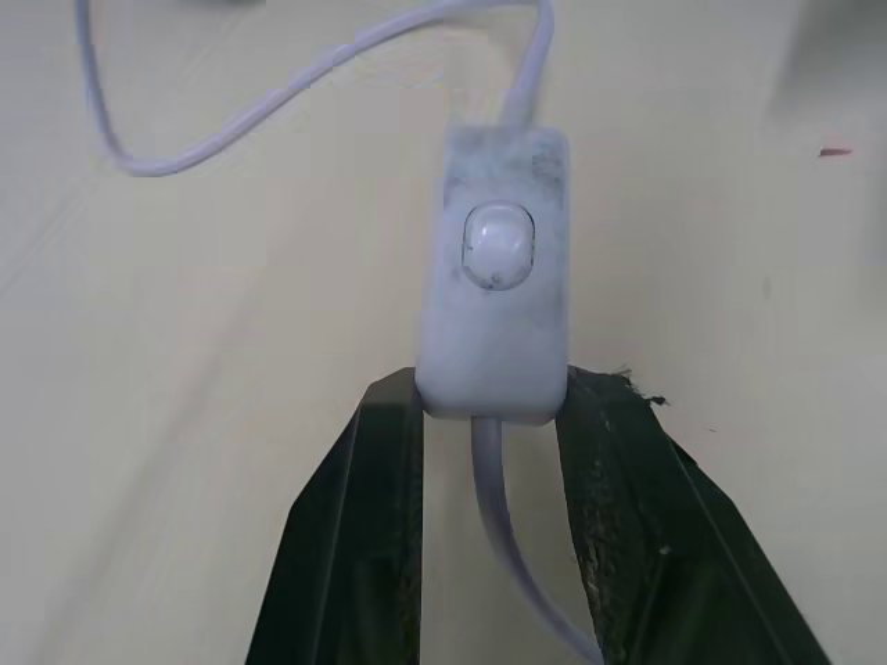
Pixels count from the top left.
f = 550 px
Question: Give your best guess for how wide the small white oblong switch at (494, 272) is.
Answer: That'd be about 0.4 inches.

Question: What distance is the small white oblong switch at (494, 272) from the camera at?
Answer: 3.4 inches, roughly.

